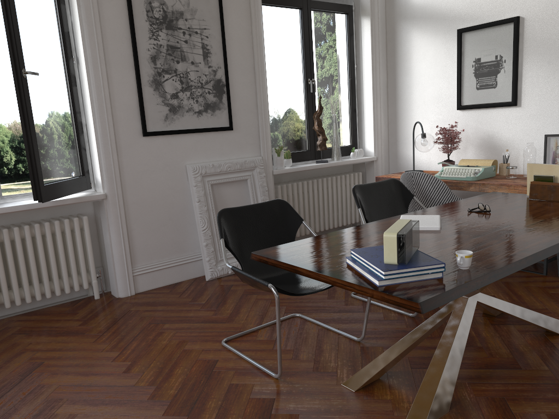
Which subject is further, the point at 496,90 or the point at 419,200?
the point at 496,90

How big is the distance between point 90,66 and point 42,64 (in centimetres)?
36

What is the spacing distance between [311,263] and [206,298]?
203cm

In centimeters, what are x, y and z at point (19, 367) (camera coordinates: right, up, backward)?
(-159, -91, -297)

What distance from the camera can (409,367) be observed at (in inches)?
105

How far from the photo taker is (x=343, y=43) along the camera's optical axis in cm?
571

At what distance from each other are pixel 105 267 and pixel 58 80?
5.32ft

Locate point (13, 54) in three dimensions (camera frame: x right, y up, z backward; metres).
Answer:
(-1.77, 1.10, -3.21)

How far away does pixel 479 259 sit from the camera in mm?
2029

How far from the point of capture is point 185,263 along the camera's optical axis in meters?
4.47

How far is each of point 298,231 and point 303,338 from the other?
2.38 meters

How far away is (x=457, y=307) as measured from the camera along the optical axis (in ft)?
8.66

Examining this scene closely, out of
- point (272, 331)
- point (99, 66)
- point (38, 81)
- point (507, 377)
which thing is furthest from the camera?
point (99, 66)

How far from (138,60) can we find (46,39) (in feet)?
2.25

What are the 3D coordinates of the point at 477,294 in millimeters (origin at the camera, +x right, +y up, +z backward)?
(1113, -420, -2714)

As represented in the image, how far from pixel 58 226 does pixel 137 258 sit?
27.1 inches

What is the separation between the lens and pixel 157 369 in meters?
2.84

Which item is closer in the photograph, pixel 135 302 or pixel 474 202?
pixel 474 202

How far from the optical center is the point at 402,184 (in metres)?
3.95

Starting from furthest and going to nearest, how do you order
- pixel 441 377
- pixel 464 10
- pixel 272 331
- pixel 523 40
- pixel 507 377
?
pixel 464 10, pixel 523 40, pixel 272 331, pixel 507 377, pixel 441 377

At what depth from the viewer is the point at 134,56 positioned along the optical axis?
3952 mm

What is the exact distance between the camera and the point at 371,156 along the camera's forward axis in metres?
5.89

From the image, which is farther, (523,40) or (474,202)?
(523,40)
